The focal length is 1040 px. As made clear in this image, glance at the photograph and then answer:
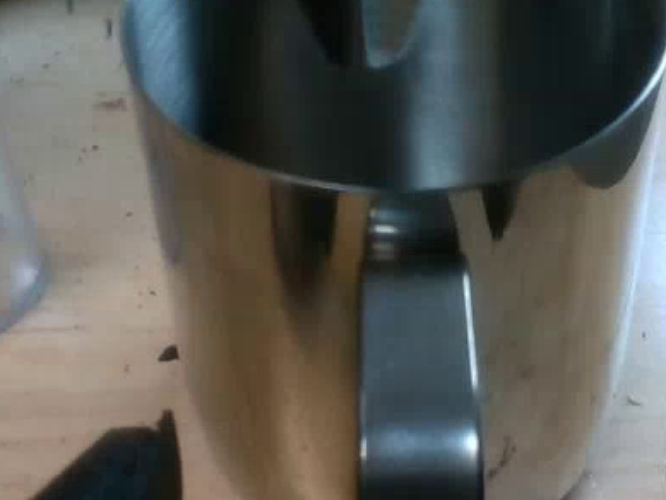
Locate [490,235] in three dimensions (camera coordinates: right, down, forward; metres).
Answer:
(0.019, -0.002, 0.125)

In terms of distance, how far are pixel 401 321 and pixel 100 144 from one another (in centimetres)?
16.5

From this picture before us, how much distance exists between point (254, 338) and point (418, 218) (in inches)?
1.49

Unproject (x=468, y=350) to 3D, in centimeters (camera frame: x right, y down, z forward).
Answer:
(1.5, 1.1, 11.4)

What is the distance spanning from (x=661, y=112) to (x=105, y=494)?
20.5 cm

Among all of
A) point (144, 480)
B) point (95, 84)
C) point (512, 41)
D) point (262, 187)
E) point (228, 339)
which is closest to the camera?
point (144, 480)

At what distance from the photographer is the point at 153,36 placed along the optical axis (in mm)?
150

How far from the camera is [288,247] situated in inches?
5.12

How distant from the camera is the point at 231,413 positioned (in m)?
0.170

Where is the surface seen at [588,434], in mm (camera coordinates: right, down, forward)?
(44, 31, 176)

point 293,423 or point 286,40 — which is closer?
point 293,423

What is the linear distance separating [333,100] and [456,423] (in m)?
0.099

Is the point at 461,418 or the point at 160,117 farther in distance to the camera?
the point at 160,117

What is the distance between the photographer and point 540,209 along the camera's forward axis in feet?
0.413

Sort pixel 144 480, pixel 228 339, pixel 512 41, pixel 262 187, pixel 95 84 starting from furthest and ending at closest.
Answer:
pixel 95 84
pixel 512 41
pixel 228 339
pixel 262 187
pixel 144 480

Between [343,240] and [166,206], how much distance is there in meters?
0.032

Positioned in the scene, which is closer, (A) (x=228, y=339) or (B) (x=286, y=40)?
(A) (x=228, y=339)

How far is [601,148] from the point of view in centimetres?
12.5

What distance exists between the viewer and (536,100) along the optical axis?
0.592 ft

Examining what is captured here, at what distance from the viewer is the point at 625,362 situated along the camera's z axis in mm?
210

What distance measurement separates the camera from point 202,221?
5.41 inches

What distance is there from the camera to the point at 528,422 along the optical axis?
0.512 ft
